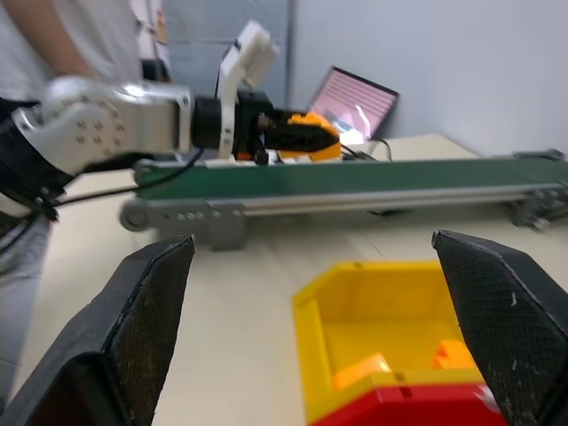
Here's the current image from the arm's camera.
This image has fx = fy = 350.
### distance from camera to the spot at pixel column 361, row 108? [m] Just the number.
1.105

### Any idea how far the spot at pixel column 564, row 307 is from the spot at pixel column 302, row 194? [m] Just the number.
0.365

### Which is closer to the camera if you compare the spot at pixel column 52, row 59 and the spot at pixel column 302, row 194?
spot at pixel column 302, row 194

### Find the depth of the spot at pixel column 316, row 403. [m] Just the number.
0.239

